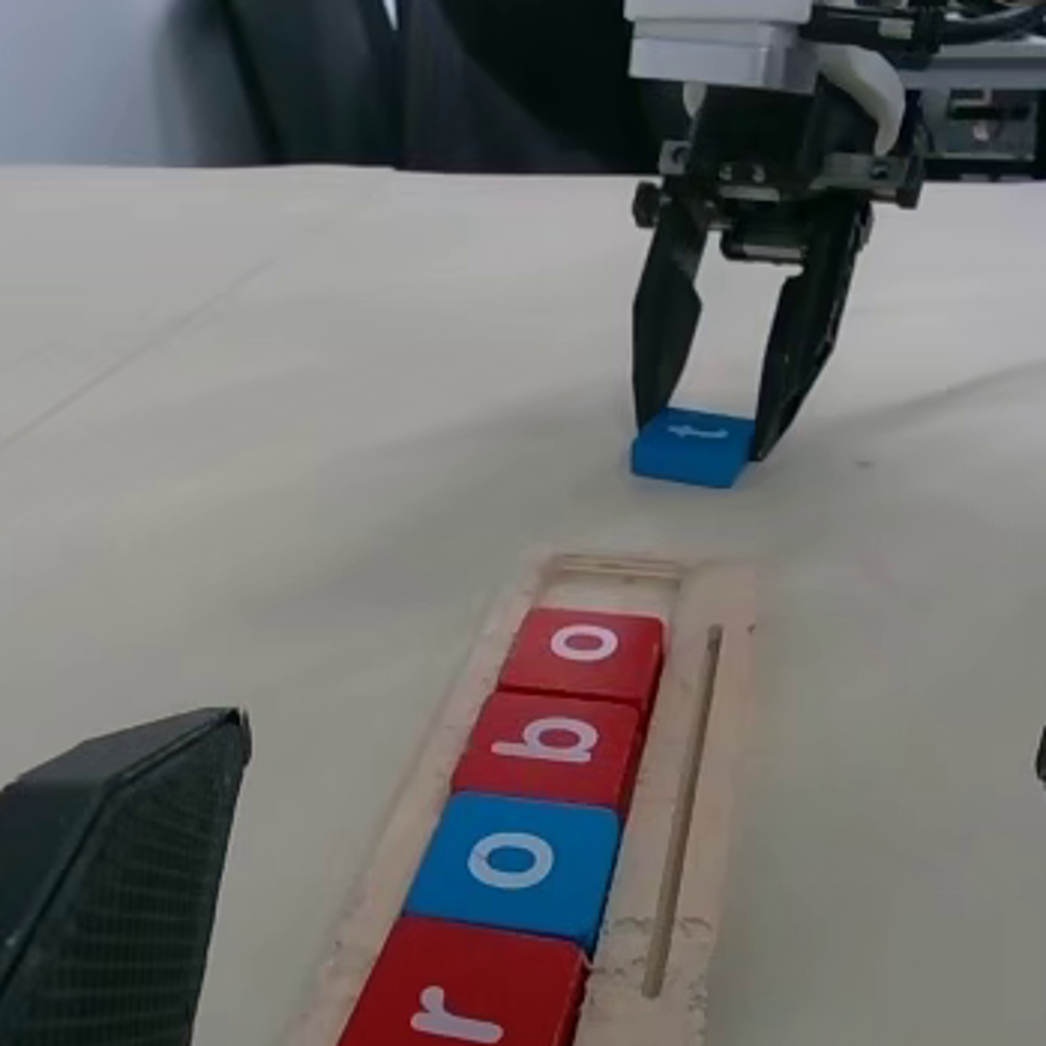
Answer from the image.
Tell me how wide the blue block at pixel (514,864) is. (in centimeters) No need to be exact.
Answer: approximately 3 centimeters
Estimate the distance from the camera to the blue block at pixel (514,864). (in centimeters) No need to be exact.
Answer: approximately 19 centimeters
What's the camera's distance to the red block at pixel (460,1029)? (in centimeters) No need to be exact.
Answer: approximately 16 centimeters
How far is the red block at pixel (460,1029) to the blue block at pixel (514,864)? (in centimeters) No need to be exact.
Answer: approximately 3 centimeters
